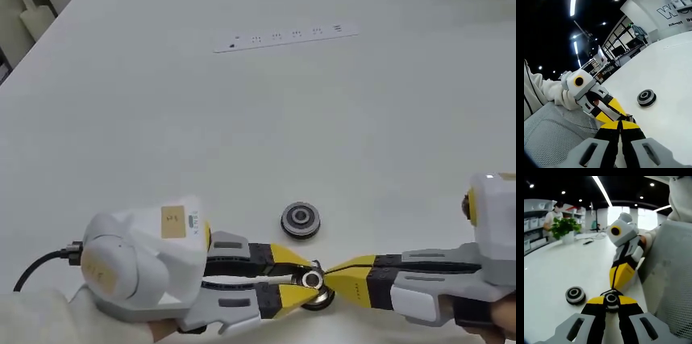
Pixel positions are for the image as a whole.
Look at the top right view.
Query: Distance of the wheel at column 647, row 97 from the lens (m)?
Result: Maybe 0.138 m.
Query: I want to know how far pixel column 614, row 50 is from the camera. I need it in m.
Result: The depth is 2.733 m.
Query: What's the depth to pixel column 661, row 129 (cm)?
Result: 7.6 cm or so.
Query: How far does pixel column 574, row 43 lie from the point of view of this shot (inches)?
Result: Maybe 97.0 in.
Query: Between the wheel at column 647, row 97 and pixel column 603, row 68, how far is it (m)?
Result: The distance is about 0.733 m.
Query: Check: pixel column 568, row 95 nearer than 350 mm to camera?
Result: yes
